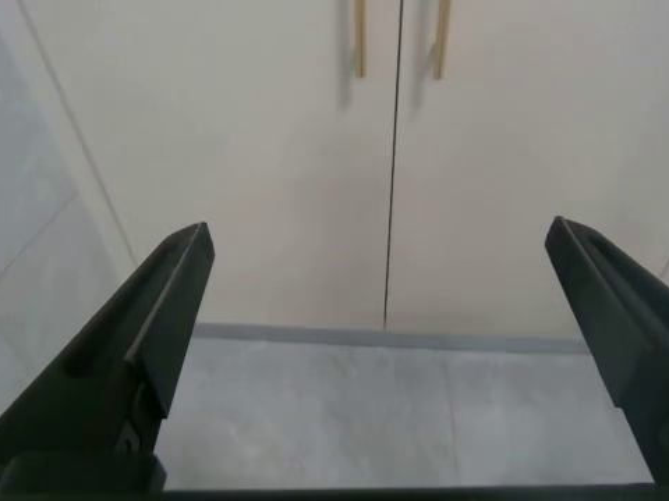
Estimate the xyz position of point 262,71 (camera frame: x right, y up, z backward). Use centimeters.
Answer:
(-7.6, 18.8, -48.0)

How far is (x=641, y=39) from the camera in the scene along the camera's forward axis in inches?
16.47

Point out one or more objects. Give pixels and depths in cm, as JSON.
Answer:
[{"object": "doors", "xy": [252, 166], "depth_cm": 55.9}]

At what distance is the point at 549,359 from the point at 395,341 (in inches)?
11.22

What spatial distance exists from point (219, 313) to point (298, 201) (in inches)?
10.68

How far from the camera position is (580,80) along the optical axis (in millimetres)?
450

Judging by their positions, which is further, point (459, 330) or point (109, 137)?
point (459, 330)

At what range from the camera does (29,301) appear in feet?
1.772

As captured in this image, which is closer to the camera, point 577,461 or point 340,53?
point 340,53

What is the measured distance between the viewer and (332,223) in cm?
60.6

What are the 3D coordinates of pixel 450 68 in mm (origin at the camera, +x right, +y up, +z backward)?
(118, 185, -458)

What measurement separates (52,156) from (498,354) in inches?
30.18

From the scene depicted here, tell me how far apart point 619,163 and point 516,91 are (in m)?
0.157

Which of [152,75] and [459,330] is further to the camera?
[459,330]

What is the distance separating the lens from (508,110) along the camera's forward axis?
480mm

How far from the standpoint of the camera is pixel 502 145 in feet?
1.664

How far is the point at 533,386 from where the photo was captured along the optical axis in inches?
30.57

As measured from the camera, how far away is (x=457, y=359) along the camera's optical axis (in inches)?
32.44
